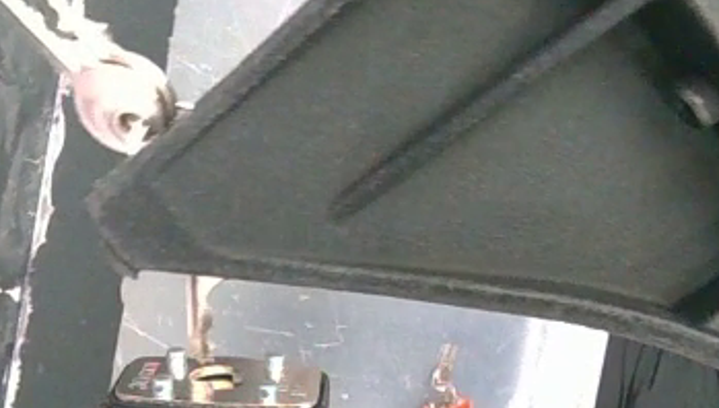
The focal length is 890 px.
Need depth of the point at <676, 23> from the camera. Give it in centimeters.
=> Approximately 10.9 centimeters.
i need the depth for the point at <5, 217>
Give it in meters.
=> Its depth is about 0.402 meters.
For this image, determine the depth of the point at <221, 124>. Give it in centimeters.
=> That's 12.3 centimeters.
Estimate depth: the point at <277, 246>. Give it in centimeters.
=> Depth: 12.5 centimeters.
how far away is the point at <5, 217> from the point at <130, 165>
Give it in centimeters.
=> It comes to 30.8 centimeters.
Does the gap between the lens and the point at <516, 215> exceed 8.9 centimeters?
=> yes
